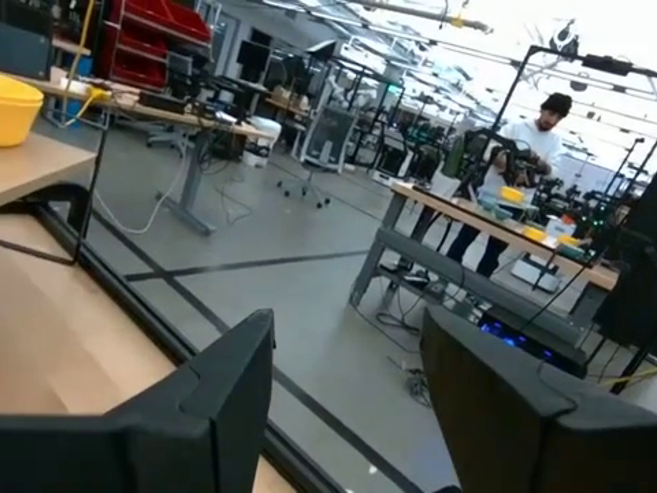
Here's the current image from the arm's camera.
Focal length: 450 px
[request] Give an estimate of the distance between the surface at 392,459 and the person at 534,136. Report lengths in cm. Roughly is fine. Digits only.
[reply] 210
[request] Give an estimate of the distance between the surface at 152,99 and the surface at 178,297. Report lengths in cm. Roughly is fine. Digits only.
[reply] 114
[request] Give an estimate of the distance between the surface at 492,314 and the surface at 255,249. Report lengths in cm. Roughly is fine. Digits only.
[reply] 163
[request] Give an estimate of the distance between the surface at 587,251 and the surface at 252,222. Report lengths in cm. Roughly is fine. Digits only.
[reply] 234
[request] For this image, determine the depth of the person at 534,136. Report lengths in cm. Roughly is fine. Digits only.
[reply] 279
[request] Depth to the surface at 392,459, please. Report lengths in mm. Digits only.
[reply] 1703
